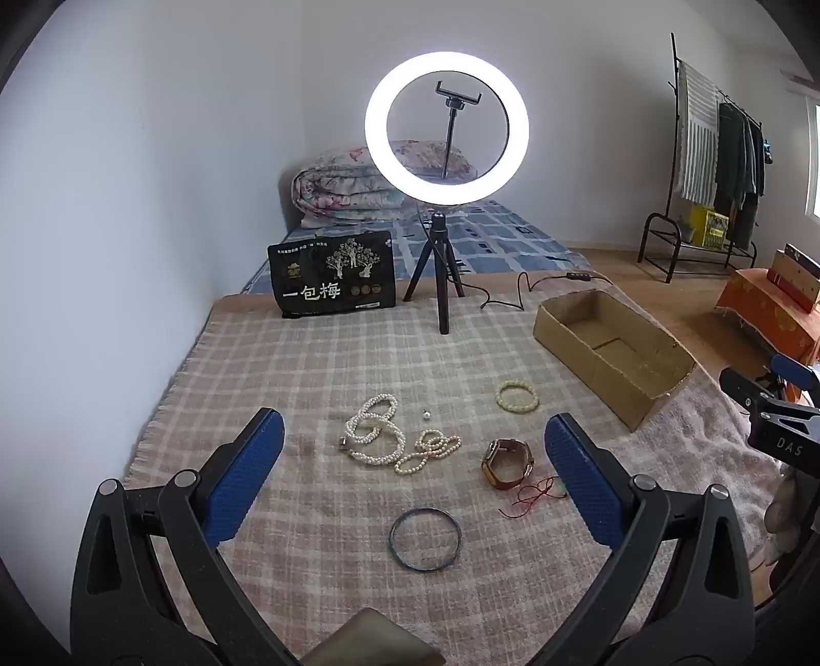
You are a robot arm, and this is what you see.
Would a 3 inches slot accommodate the black bag @ (323, 273) widthwise? Format: JSON -> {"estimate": false}
What's the distance from my viewpoint to the black tripod @ (439, 241), in inches? Format: JSON -> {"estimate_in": 21}
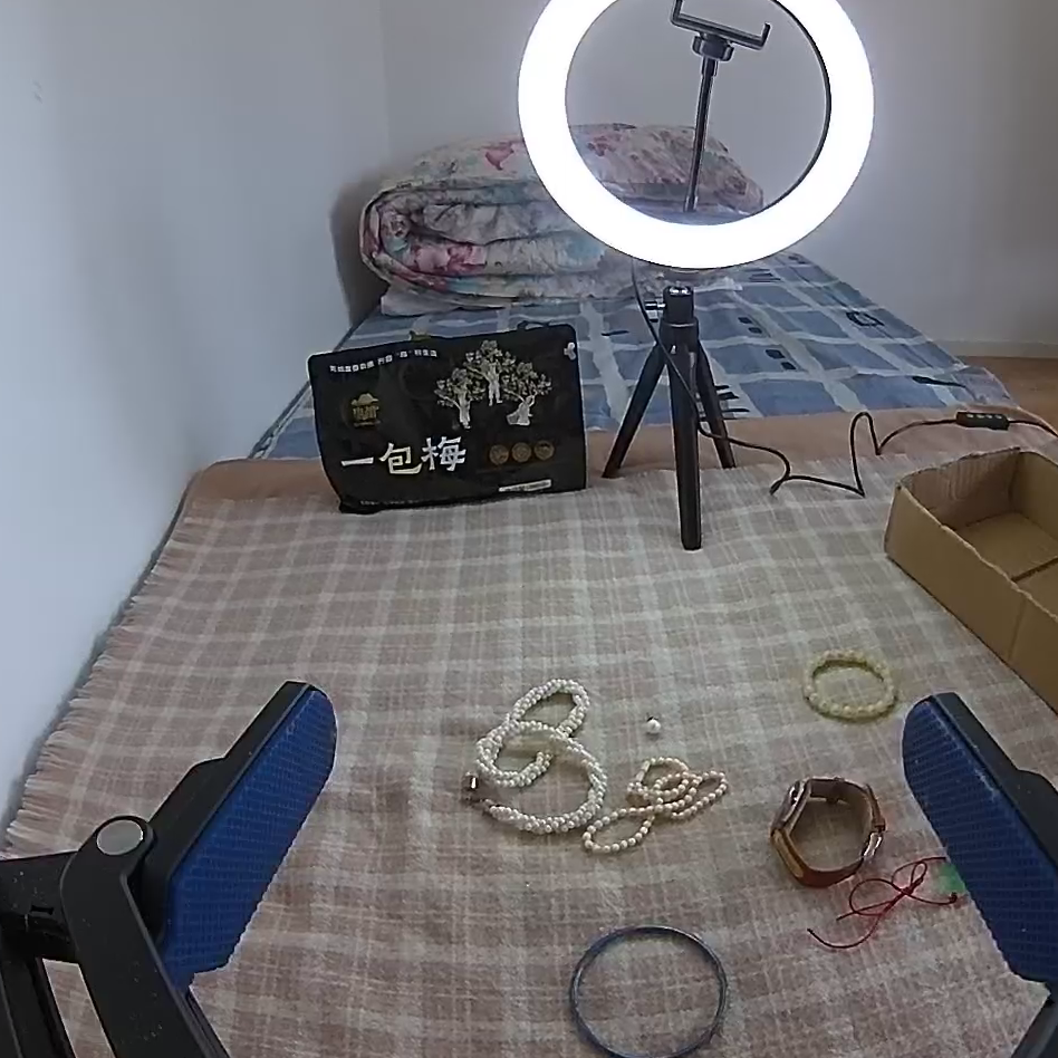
Would a 4 inches slot accommodate the black snack bag @ (420, 420) widthwise? Format: JSON -> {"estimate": false}
What's the distance from my viewpoint to the black tripod @ (680, 345), in inches? Format: JSON -> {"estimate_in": 21}
